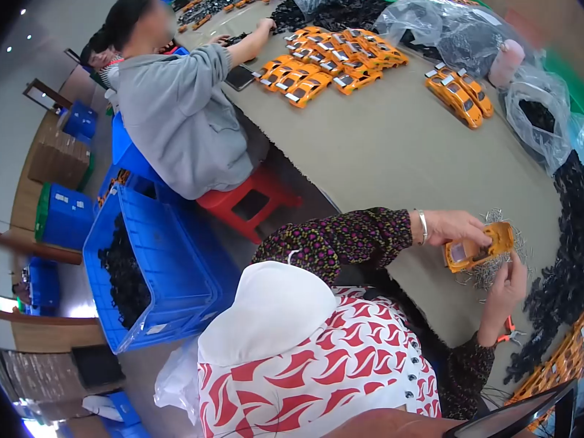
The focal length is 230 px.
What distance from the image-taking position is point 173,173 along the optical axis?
2.042ft

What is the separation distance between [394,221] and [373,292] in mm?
194

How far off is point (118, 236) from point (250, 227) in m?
0.68

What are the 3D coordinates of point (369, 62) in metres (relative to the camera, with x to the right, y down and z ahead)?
(0.178, -0.370, 0.418)

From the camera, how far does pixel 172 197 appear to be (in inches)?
46.01

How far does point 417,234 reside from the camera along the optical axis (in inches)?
11.94

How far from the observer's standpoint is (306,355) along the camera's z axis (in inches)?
6.39

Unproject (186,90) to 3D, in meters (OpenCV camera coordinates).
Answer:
(-0.252, -0.299, 0.425)

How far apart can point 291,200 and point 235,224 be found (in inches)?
13.01

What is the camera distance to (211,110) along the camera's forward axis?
22.21 inches

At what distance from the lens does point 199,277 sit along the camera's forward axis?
866 millimetres

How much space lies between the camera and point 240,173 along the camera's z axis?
69.3 cm

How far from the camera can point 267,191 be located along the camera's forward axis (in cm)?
105.3

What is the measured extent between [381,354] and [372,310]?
0.07 metres

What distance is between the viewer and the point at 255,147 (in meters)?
0.72

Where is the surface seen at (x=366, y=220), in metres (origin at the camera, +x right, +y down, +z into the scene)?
(0.111, 0.003, 0.324)

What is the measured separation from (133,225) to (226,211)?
39.5 cm
